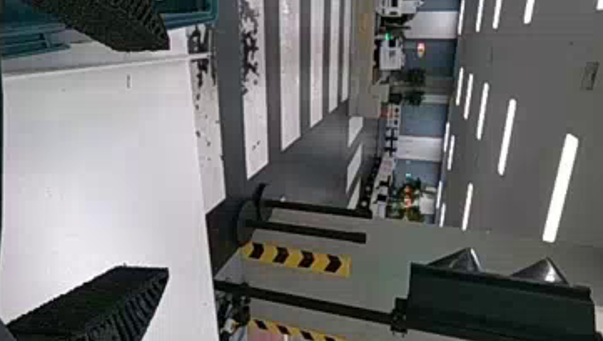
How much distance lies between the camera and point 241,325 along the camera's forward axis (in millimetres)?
2640

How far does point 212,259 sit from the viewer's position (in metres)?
2.290

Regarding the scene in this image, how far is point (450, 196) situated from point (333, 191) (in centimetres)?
649.0

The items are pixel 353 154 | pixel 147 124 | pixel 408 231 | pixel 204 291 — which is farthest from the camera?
pixel 353 154

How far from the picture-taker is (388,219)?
312.1 cm

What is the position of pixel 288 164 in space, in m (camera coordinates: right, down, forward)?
(-0.130, -0.059, 3.559)

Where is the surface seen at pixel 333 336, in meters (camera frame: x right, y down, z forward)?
(0.231, 1.206, 2.656)

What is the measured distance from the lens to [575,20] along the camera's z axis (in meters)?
3.690

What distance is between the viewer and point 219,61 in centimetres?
211.6

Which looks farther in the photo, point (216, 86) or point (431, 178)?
point (431, 178)

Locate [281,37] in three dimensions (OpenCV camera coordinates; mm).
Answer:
(-167, -1116, 3004)

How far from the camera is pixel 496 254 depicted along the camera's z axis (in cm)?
259.3

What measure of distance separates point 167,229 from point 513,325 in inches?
60.57

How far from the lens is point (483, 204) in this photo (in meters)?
6.935

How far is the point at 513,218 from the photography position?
16.742 ft

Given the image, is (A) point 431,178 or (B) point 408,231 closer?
(B) point 408,231

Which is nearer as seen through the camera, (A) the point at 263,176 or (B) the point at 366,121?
(A) the point at 263,176

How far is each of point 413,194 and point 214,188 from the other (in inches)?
358.83

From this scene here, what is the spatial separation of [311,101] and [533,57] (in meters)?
3.302

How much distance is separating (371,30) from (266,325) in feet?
19.757

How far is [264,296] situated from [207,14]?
63.33 inches

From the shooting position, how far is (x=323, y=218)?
3330 millimetres

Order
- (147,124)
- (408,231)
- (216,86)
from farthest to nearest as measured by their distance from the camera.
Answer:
(408,231)
(216,86)
(147,124)
